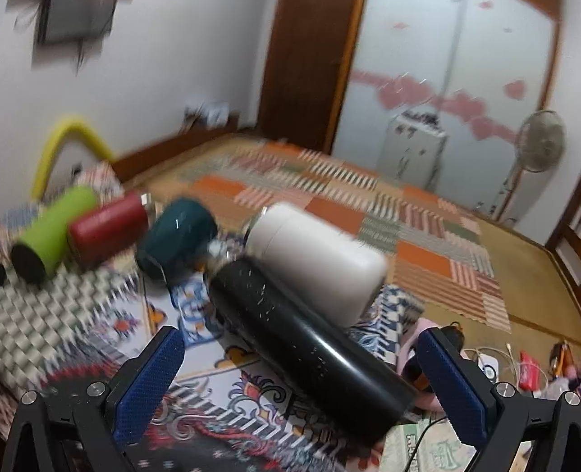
**Question:** Point (491, 55) or point (343, 349): which one is nearer the camera? Return JSON.
**Answer:** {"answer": "point (343, 349)"}

**Question:** how far away is point (278, 50) from the camera in this shot
Measure in m. Return JSON.
**Answer:** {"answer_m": 2.34}

**Question:** Quick check: how far is point (368, 414) from point (495, 366)? Measure in m. Return JSON.
**Answer:** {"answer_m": 0.50}

**Question:** Would you say point (230, 293) is behind point (495, 366), depth-wise, from the camera's view? Return JSON.
**Answer:** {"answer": false}

**Question:** Report the depth value at point (368, 414). Measure in m. Return JSON.
**Answer:** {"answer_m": 0.15}

**Question:** Camera-to-point (140, 128) range? Measure in m. Return JSON.
**Answer:** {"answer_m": 1.48}

**Question:** Report the point-to-point distance between point (278, 50) and point (491, 55). Measure in m. Return JSON.
**Answer:** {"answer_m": 1.95}

